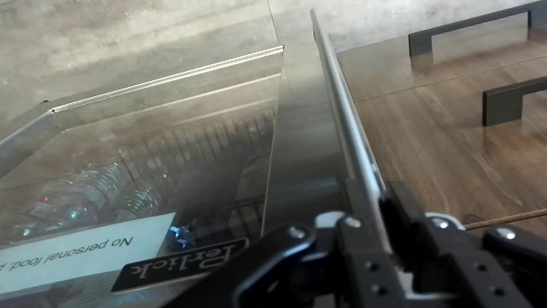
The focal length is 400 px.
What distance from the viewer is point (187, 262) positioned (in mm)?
234

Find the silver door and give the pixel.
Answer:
(304, 136)

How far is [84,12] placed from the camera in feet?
2.84

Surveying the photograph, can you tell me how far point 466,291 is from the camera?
0.09 m

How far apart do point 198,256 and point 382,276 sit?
0.538 feet

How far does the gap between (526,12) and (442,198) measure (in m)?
0.47

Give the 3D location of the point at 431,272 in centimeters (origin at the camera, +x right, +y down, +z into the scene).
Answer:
(4.9, 3.7, 11.9)

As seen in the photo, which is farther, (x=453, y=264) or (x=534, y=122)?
(x=534, y=122)

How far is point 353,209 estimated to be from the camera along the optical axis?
0.509ft

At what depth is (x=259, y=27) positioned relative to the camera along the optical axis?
0.86 m

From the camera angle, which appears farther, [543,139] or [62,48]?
[62,48]

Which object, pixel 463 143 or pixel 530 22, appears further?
pixel 530 22

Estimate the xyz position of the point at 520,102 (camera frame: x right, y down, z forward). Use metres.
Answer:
(0.234, -0.049, 0.363)

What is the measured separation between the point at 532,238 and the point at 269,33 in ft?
2.64

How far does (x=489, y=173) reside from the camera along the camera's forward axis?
308 millimetres

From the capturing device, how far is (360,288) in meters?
0.09

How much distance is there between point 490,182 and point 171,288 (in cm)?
24.5

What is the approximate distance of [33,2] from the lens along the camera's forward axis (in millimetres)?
863
